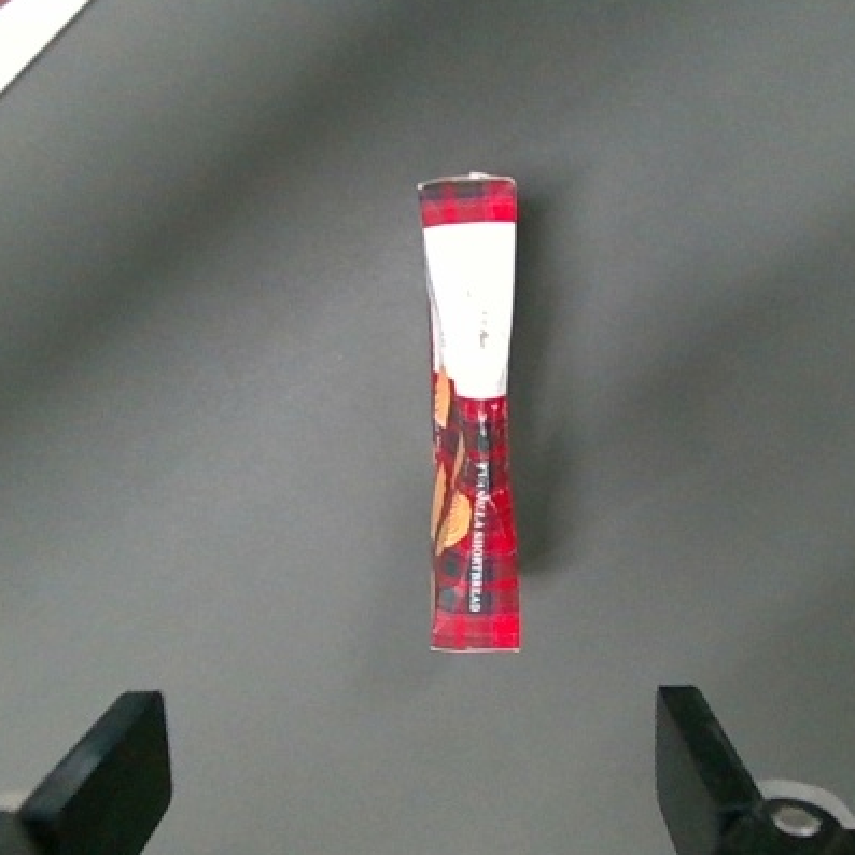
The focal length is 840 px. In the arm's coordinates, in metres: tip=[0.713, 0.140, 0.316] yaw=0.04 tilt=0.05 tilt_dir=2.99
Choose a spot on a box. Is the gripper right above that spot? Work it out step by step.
Box: pixel (474, 418)
Going straight down, the gripper lands at: (458, 475)
Gap right in the image ≈ 0.008 m
Gap up in the image ≈ 0.026 m
Image right, in the arm's axes = (cos(yaw), sin(yaw)) = (cos(0.04), sin(0.04)) = (0.999, 0.040)
Image up, in the arm's axes = (-sin(yaw), cos(yaw)) = (-0.040, 0.999)
Move = gap right × image right + gap up × image up = 0.008 × (0.999, 0.040) + 0.026 × (-0.040, 0.999) = (0.007, 0.026) m
Target = tip + move = (0.713, 0.140) + (0.007, 0.026) = (0.720, 0.166) m
Length of the move = √(0.007² + 0.026²) = 0.027 m
Lined up (within 0.02 m)? 0.027 ≥ 0.02, so no
